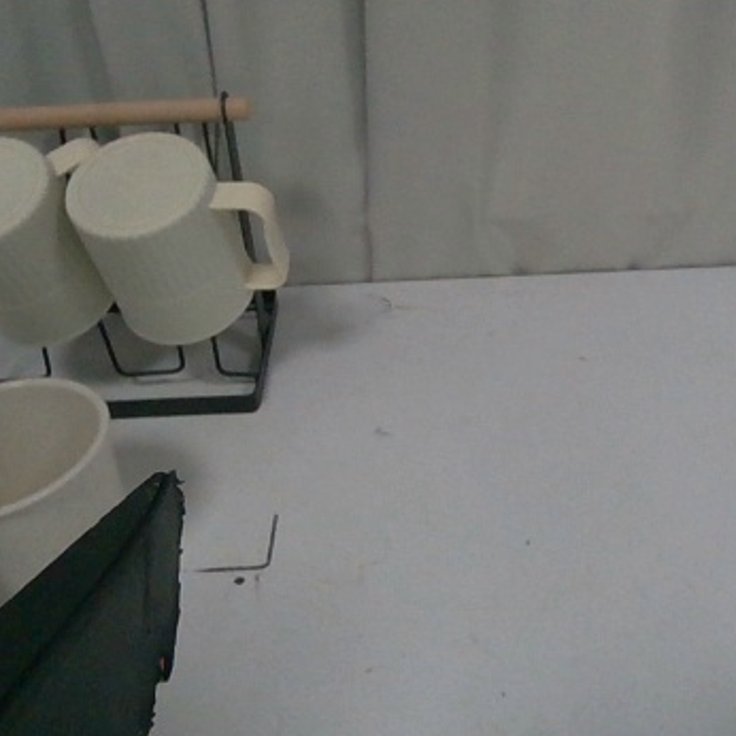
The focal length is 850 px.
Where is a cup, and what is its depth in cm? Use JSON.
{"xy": [152, 211], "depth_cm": 42.7}
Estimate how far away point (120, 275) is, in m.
0.447
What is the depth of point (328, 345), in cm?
59.3
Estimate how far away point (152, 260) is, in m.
0.435
